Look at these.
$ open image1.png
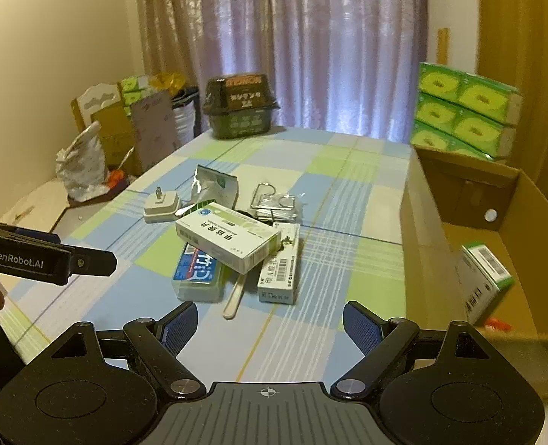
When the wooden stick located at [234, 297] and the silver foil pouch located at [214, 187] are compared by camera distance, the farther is the silver foil pouch.
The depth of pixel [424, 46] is 44.1 inches.
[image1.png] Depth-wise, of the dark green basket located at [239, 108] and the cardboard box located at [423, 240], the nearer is the cardboard box.
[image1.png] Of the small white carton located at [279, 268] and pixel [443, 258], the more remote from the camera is the small white carton located at [279, 268].
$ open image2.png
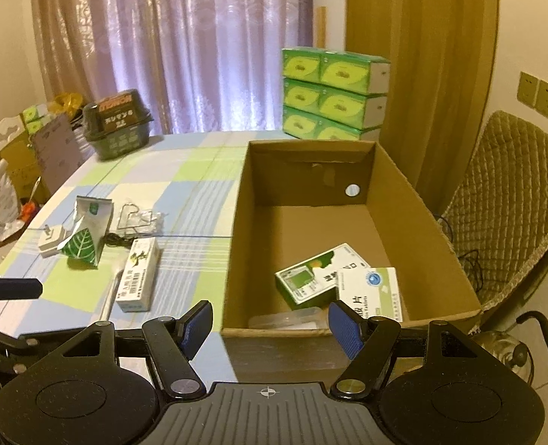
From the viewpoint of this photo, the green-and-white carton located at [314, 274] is 13.7 inches away.
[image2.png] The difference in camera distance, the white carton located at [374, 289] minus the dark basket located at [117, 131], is -14.4 inches.
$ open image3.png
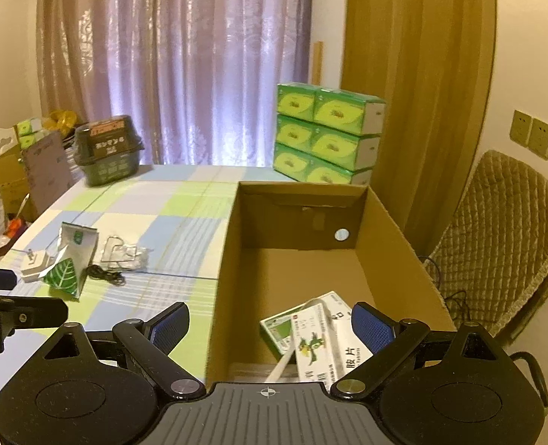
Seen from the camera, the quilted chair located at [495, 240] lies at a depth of 23.2 inches.
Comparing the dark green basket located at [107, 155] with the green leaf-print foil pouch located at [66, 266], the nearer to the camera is the green leaf-print foil pouch.
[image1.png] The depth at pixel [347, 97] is 58.0 inches.
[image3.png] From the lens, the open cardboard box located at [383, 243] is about 15.0 inches away.
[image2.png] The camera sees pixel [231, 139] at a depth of 30.3 inches.
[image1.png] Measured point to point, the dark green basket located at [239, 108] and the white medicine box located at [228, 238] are 19.1 inches apart.
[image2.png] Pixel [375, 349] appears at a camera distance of 2.9 inches.
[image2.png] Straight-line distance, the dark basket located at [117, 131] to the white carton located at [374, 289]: 28.7 inches.
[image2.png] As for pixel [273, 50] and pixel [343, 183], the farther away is pixel [273, 50].
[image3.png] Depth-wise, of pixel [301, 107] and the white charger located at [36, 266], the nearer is the white charger located at [36, 266].
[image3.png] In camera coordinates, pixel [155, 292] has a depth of 15.7 inches.
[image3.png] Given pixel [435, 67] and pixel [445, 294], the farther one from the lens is pixel [445, 294].
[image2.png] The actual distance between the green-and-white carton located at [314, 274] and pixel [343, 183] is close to 8.0 inches.
